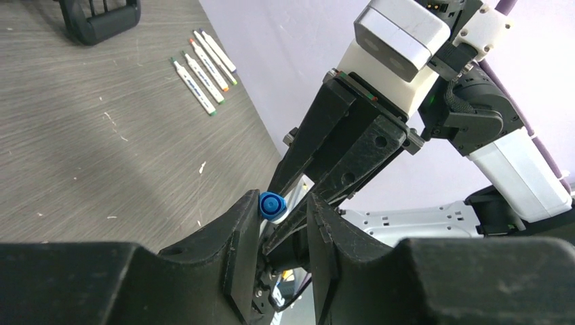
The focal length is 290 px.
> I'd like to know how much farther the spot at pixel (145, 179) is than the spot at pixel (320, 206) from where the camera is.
22.9cm
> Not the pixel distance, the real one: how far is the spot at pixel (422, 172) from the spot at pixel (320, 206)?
67.0cm
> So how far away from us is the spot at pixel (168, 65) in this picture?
45.5cm
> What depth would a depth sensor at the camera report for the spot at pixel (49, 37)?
29.9cm
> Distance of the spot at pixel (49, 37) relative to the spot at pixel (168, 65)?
16.9cm
